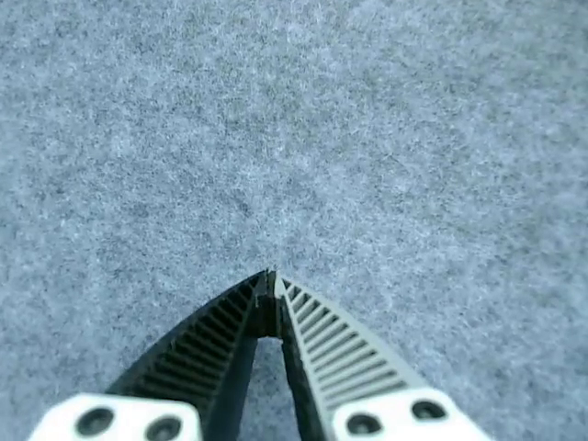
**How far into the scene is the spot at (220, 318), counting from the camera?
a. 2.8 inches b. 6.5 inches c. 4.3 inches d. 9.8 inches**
c. 4.3 inches

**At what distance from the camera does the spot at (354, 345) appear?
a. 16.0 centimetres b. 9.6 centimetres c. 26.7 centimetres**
b. 9.6 centimetres

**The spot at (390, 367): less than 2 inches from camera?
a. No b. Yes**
a. No

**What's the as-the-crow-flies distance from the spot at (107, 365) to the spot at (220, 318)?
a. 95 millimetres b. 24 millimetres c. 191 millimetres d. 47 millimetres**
a. 95 millimetres

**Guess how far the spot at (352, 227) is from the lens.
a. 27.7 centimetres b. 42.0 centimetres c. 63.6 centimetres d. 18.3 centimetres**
d. 18.3 centimetres

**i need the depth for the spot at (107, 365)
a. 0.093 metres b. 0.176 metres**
b. 0.176 metres

